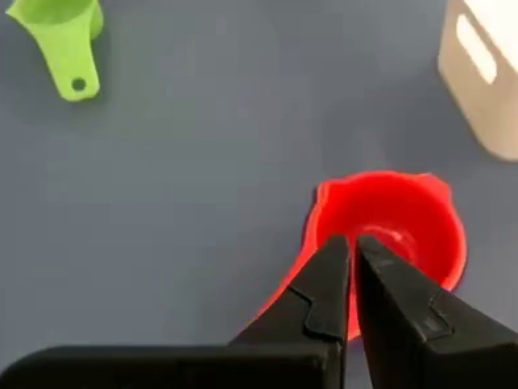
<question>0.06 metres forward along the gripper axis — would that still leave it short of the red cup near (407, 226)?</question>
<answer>Yes</answer>
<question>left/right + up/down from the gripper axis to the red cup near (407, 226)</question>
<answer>Move 3.9 centimetres right and 5.2 centimetres down.</answer>
